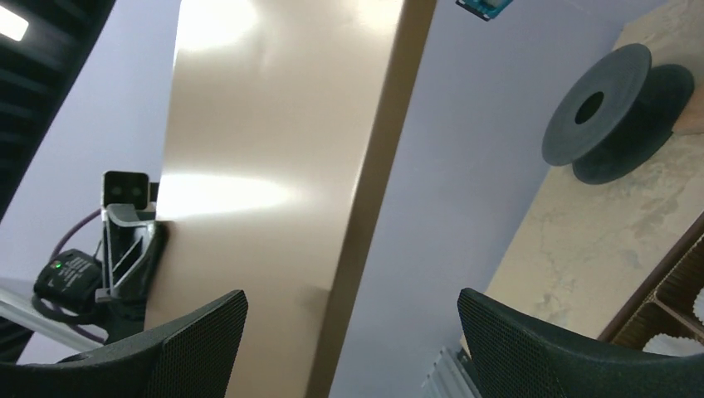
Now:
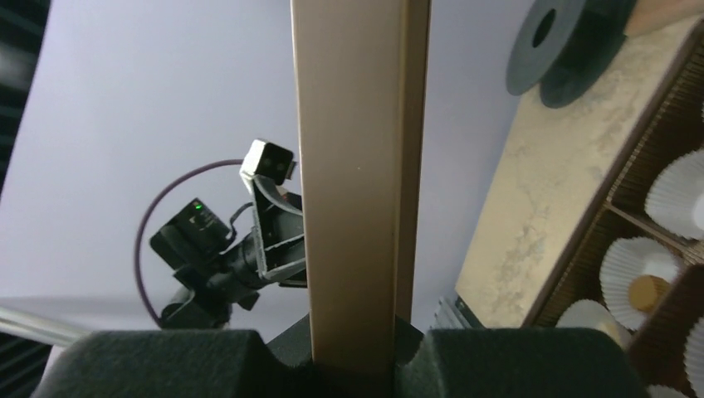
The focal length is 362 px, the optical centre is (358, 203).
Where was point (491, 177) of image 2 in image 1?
[510, 235]
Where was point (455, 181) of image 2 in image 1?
[475, 234]
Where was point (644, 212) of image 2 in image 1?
[692, 313]
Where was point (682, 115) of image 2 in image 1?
out of view
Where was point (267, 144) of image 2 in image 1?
moved
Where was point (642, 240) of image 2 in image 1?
[688, 341]
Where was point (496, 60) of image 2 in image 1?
[532, 126]
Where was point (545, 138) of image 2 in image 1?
[575, 211]
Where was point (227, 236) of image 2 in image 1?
moved
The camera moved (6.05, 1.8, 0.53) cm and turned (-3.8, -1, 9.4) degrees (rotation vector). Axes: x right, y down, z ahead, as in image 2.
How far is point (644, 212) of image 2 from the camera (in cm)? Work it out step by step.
Match in image 1: (692, 313)
Lens distortion: small
With the camera's turn undone = (692, 313) rotated by (3.8, 1, -9.4) degrees = (711, 233)
Disparity in x = 711 - 644 = 67 px
Pixels from centre = 711 - 358 = 353 px
Depth = (focal length * move right - pixels from centre * move ahead) / disparity = (362 * 6.05 - 353 * 0.53) / 67 = (2190.1 - 187.09) / 67 = 2003.01 / 67 = 29.9 cm
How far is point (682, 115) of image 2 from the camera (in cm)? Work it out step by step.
Match in image 1: out of view, so can't triangulate
Depth ~ 28.7 cm
